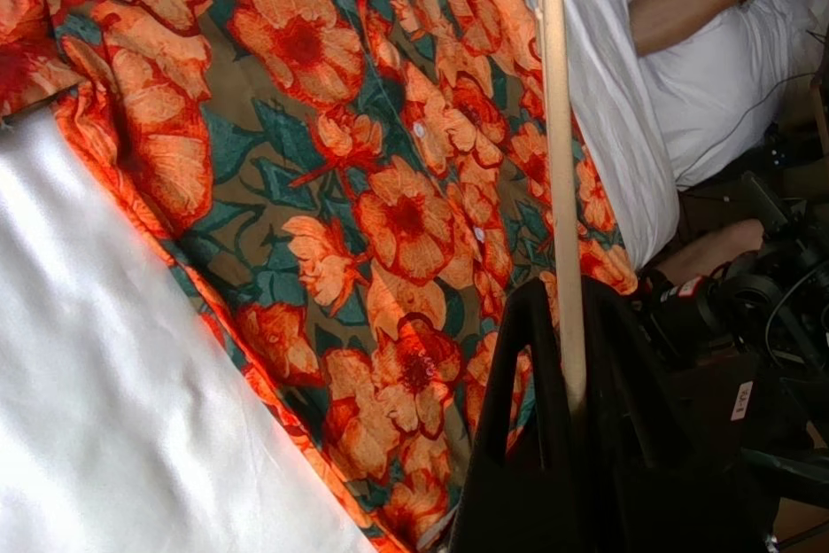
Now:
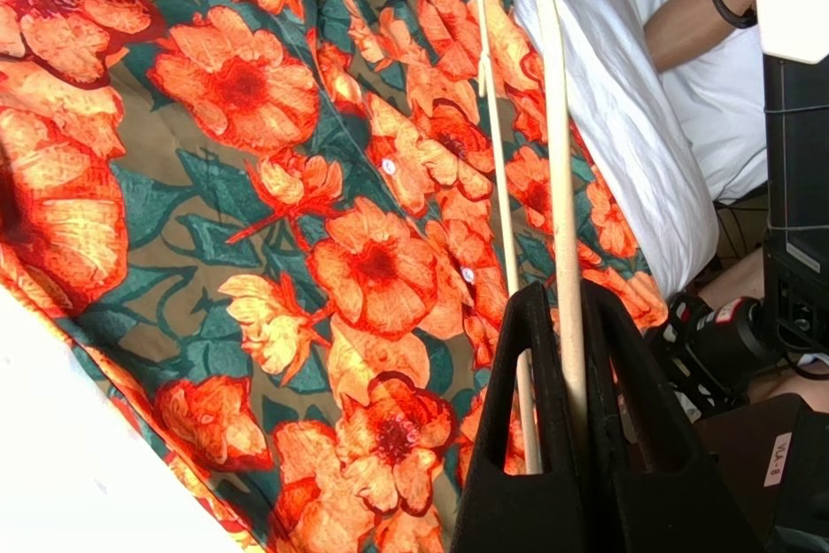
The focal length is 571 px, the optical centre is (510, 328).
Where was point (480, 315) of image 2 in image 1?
[487, 271]
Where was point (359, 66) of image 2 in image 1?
[397, 35]
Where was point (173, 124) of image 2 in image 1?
[250, 74]
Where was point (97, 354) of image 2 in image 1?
[195, 273]
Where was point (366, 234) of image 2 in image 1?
[399, 189]
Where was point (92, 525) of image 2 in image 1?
[187, 420]
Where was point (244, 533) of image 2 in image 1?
[304, 438]
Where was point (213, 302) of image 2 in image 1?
[278, 238]
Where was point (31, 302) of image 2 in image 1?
[142, 224]
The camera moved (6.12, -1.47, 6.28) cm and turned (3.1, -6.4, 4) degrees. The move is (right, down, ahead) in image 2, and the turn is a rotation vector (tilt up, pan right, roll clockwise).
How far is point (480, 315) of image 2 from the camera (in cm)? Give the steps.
Same point in image 1: (487, 271)
Lens distortion: small
Without the rotation = (487, 271) rotated by (-3.1, 6.4, -4) degrees = (548, 302)
Parallax in x = 548 - 480 = 68 px
Pixels from centre = 548 - 510 = 38 px
Depth = (focal length × move right - pixels from centre × move ahead) / parallax = (571 × 6.12 - 38 × 6.28) / 68 = (3494.52 - 238.64) / 68 = 3255.88 / 68 = 47.9 cm
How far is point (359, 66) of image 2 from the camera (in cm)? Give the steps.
Same point in image 1: (397, 35)
Lens distortion: small
Without the rotation = (397, 35) rotated by (-3.1, 6.4, -4) degrees = (446, 84)
Parallax in x = 446 - 359 = 87 px
Pixels from centre = 446 - 510 = -64 px
Depth = (focal length × move right - pixels from centre × move ahead) / parallax = (571 × 6.12 - (-64) × 6.28) / 87 = (3494.52 - (-401.92)) / 87 = 3896.44 / 87 = 44.8 cm
